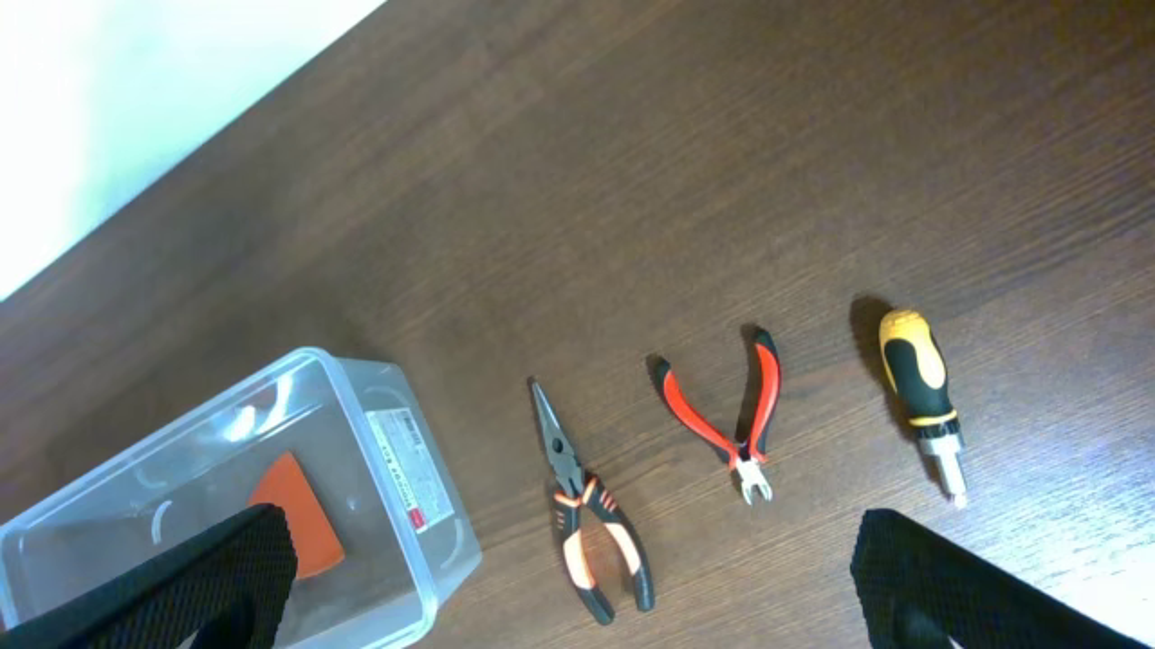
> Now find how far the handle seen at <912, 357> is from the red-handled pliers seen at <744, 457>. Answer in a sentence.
Going straight from the red-handled pliers seen at <744, 457> to the handle seen at <912, 357> covers 0.114 metres.
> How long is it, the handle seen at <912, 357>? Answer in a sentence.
From one end to the other, the handle seen at <912, 357> is roughly 0.069 metres.
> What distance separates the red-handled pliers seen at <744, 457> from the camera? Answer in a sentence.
The z-distance from the camera to the red-handled pliers seen at <744, 457> is 0.372 metres.
